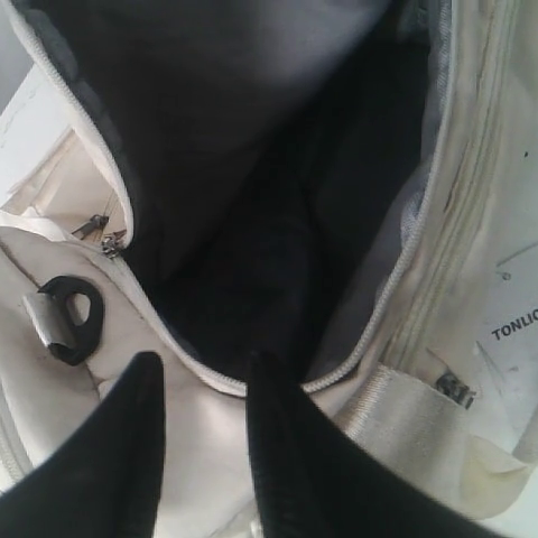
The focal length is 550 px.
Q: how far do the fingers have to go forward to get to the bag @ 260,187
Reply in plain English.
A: Still 29.3 cm.
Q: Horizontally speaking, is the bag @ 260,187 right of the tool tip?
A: yes
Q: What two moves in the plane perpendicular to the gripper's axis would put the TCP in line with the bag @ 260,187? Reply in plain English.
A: It's 4.6 cm to the right and 3.1 cm down in the gripper's frame.
